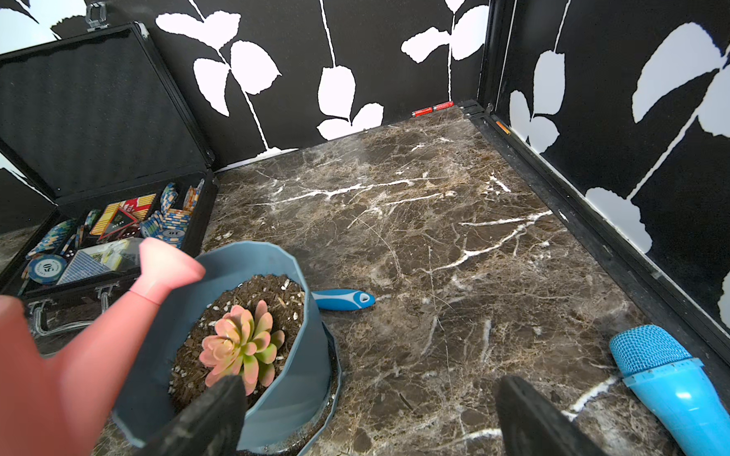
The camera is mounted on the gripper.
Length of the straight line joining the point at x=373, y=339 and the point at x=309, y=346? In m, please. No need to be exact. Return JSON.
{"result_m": 0.12}

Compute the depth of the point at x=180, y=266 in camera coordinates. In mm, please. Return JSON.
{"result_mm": 199}

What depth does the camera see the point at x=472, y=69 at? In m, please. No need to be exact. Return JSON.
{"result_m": 0.54}

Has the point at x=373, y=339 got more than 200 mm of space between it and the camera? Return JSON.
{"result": true}

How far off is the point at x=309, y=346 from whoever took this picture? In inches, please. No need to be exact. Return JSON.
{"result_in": 7}

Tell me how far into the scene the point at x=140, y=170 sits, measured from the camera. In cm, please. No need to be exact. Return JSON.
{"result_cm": 49}

